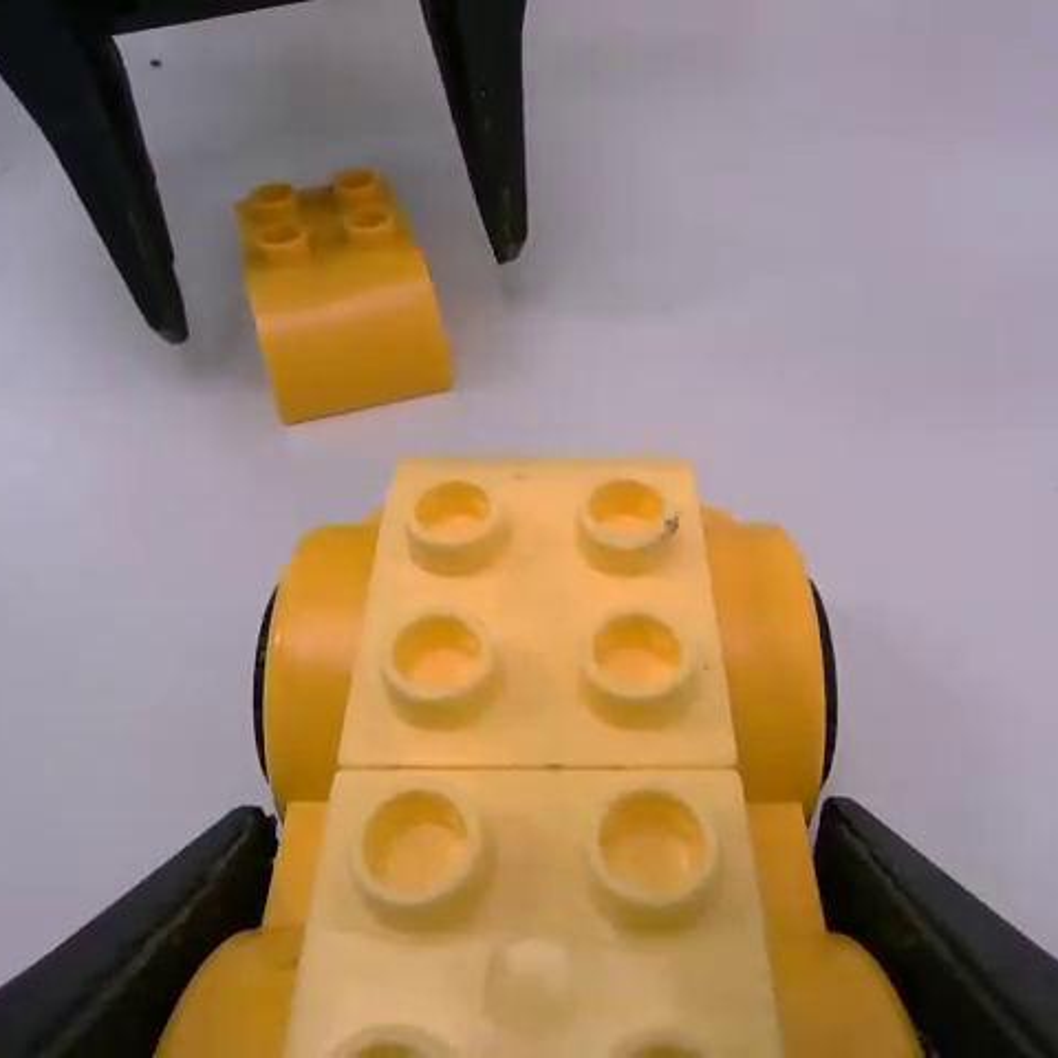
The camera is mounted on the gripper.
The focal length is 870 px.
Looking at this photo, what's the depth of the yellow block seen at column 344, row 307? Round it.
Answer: The camera is 15 centimeters from the yellow block seen at column 344, row 307.
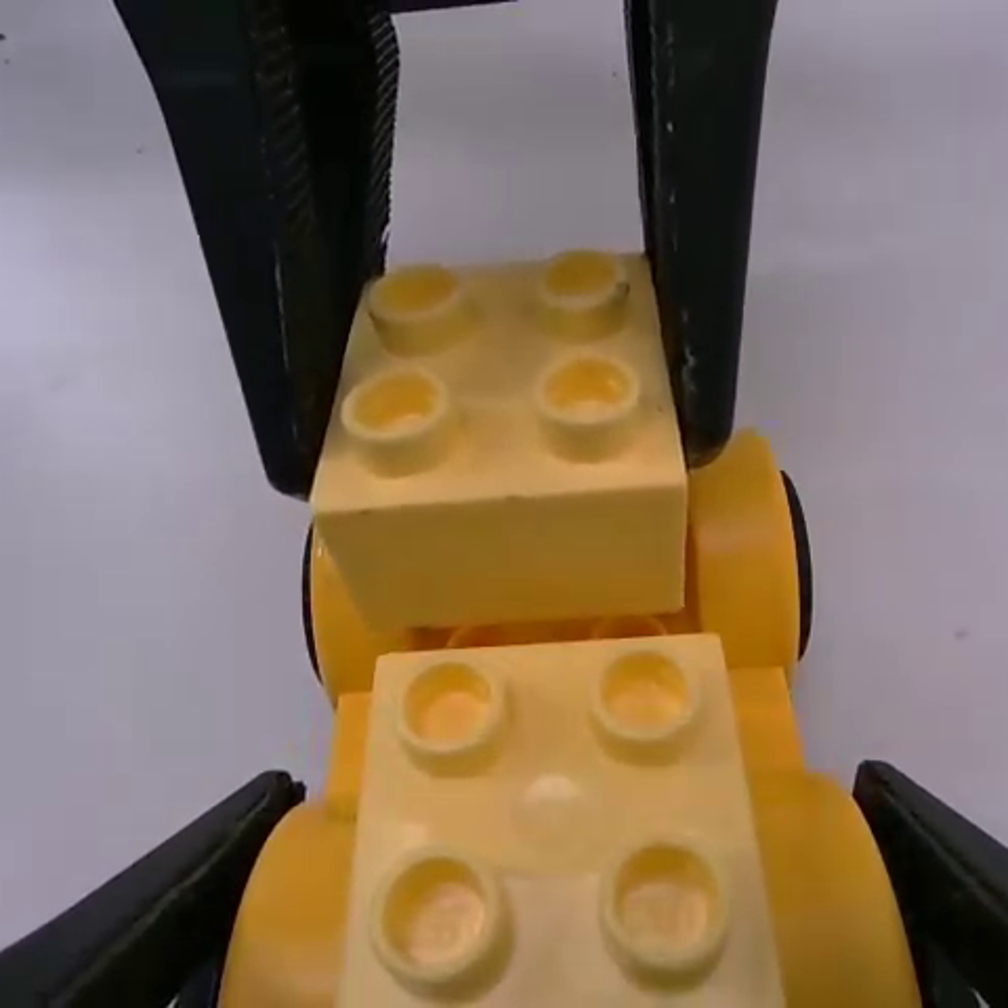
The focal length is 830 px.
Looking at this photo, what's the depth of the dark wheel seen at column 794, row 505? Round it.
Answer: The camera is 11 centimeters from the dark wheel seen at column 794, row 505.
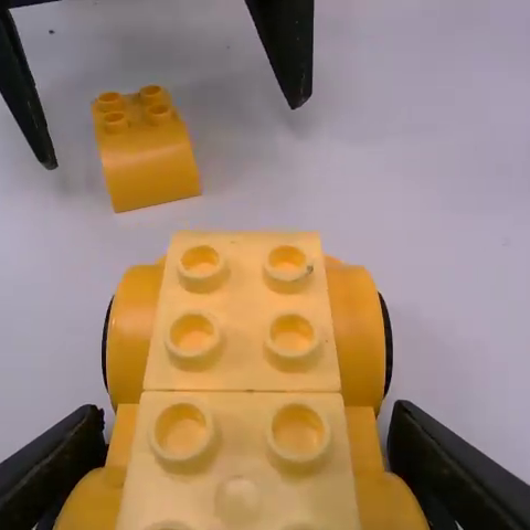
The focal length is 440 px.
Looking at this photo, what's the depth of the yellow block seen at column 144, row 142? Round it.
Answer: The camera is 15 centimeters from the yellow block seen at column 144, row 142.
